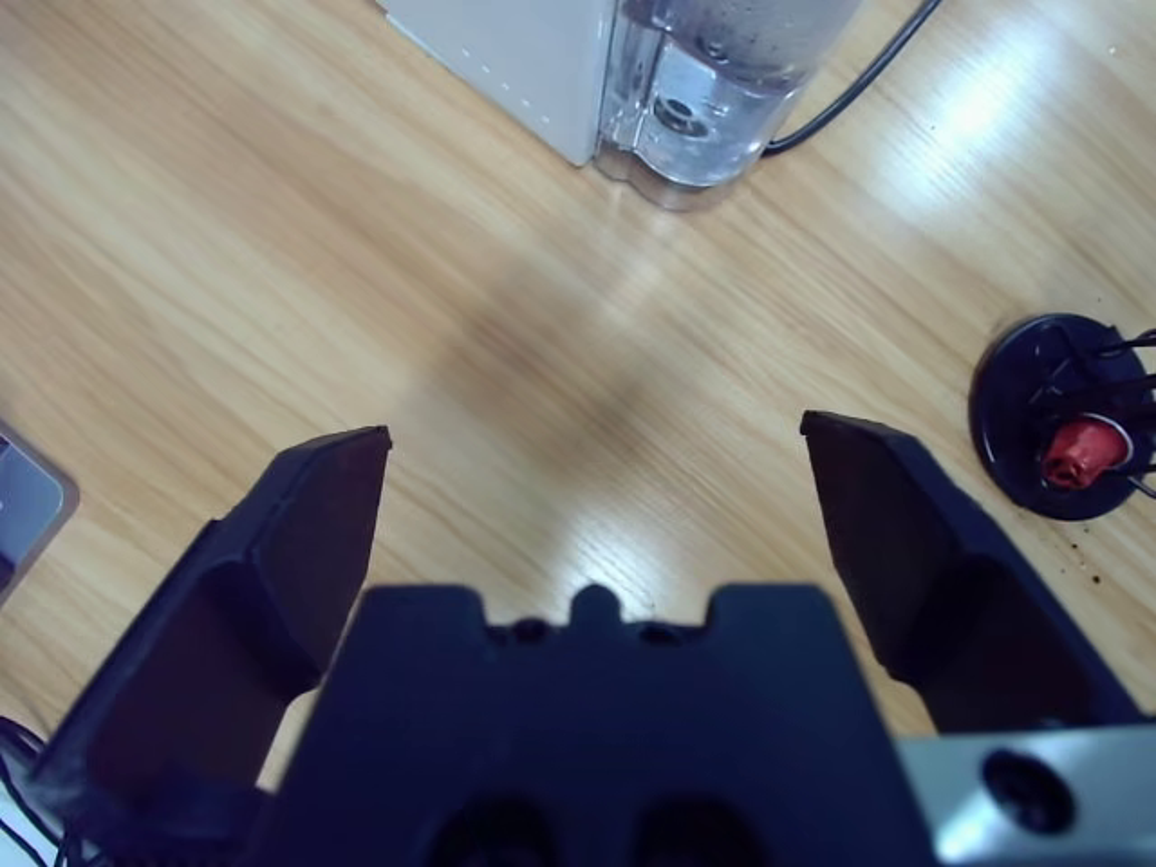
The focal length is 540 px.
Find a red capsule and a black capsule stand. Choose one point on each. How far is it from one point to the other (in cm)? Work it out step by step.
Red capsule: at (1082, 450), depth ≈ 24.3 cm
Black capsule stand: at (1066, 416), depth ≈ 25.5 cm
Difference across the image ≈ 1.7 cm
Depth difference = 25.5 - 24.3 = 1.2 cm
Total distance = √(difference across the image² + depth difference²) = √(1.7² + 1.2²) = 2.1 cm
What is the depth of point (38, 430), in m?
0.243
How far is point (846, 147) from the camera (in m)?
0.285
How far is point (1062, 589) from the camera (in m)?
0.284
